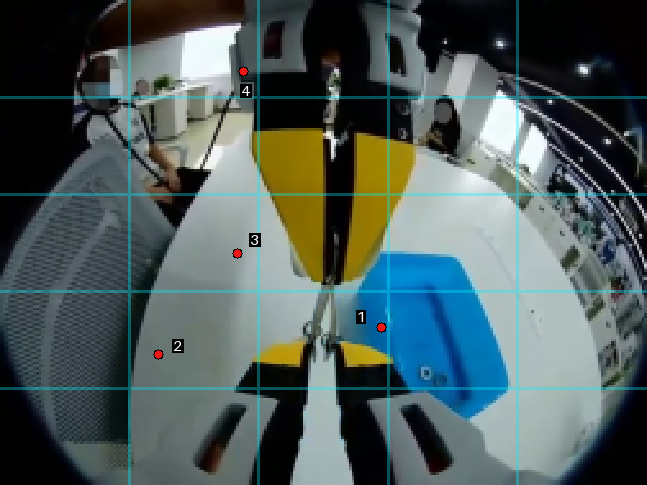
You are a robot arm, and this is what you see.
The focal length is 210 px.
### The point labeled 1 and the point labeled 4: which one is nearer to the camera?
the point labeled 4

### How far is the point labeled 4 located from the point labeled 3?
20.6 cm

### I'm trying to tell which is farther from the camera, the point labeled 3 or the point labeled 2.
the point labeled 3

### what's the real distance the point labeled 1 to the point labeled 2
20.0 cm

